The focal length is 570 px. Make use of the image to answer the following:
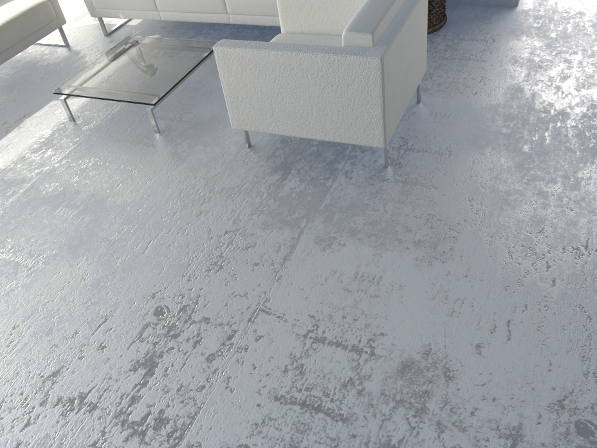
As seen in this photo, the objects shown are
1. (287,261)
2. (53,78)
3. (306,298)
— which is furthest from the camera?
(53,78)

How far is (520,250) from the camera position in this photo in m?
2.22

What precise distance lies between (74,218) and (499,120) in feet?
7.09

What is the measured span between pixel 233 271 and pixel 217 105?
1.40 m

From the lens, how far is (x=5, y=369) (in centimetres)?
211

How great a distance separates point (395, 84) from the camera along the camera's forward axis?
2520 millimetres

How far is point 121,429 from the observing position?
6.12ft

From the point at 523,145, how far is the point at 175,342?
183cm

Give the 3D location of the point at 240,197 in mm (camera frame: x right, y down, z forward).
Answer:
(-272, -126, 2702)

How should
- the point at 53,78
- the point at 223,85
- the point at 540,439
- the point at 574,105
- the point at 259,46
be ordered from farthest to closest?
the point at 53,78
the point at 574,105
the point at 223,85
the point at 259,46
the point at 540,439

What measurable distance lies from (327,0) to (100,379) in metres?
2.10

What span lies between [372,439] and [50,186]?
2141 mm

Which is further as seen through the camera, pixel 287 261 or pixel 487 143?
pixel 487 143

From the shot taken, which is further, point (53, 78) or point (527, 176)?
point (53, 78)

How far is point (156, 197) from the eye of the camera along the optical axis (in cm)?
279

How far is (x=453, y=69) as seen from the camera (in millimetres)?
3347

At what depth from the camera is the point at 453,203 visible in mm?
2474

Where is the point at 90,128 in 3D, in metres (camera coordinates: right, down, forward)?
(-1.23, -0.56, 3.39)

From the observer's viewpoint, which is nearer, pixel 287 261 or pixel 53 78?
pixel 287 261

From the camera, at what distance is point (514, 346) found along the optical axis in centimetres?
190

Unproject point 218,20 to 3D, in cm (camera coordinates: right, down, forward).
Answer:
(-55, -139, 391)

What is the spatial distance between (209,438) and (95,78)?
244 centimetres

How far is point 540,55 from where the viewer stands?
334 cm
